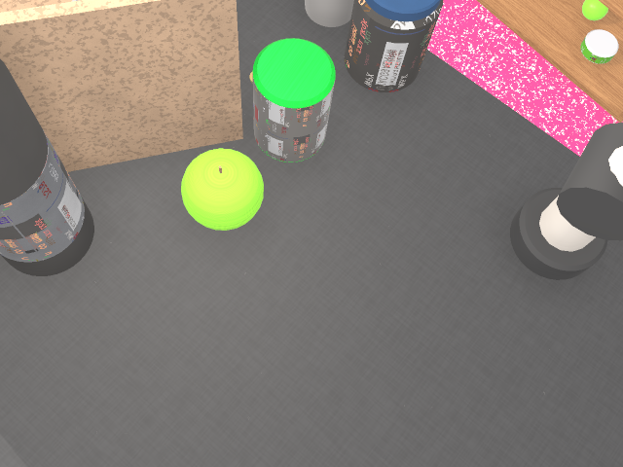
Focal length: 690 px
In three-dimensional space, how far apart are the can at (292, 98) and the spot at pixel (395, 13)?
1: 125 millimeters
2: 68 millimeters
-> 1
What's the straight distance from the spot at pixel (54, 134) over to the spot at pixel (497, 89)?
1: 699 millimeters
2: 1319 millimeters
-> 2
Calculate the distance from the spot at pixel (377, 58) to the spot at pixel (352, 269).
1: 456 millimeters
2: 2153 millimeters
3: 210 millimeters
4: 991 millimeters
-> 3
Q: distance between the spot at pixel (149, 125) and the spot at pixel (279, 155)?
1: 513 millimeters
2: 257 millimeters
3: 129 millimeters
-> 3
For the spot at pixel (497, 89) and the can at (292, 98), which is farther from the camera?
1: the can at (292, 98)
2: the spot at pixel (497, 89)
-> 2
